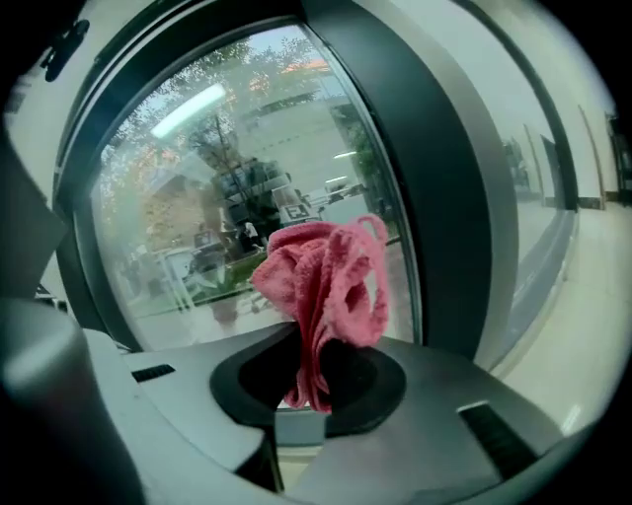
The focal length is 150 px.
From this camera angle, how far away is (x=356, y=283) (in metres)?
0.09

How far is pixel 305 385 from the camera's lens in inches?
3.72

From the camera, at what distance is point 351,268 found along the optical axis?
87mm

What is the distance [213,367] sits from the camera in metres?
0.04

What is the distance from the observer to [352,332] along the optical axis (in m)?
0.07

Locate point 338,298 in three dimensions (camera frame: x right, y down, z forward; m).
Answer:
(0.014, 0.026, 0.082)

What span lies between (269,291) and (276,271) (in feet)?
0.05

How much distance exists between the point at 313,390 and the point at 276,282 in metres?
0.09

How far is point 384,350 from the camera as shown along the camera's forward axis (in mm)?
60

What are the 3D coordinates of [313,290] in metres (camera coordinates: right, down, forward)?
(0.000, 0.025, 0.096)

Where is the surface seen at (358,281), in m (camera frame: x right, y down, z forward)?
(0.027, 0.018, 0.087)

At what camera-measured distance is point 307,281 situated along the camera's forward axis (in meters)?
0.10

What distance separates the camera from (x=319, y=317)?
9.1 centimetres

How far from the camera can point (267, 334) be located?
0.264 ft
